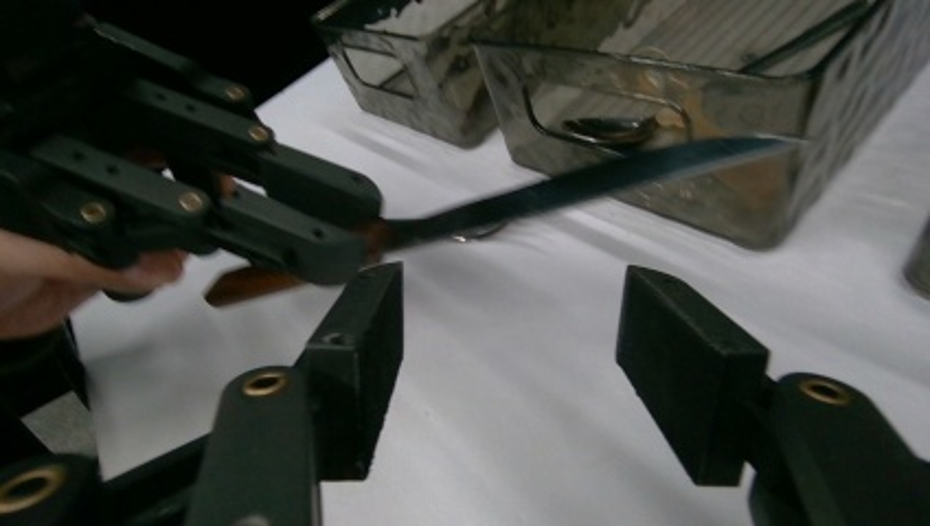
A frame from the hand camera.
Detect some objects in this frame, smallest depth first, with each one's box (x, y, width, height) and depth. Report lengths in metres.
- metal mesh basket: [474, 0, 456, 248], 0.198 m
- metal spoon: [562, 116, 98, 33], 0.199 m
- metal mesh basket: [314, 0, 182, 147], 0.279 m

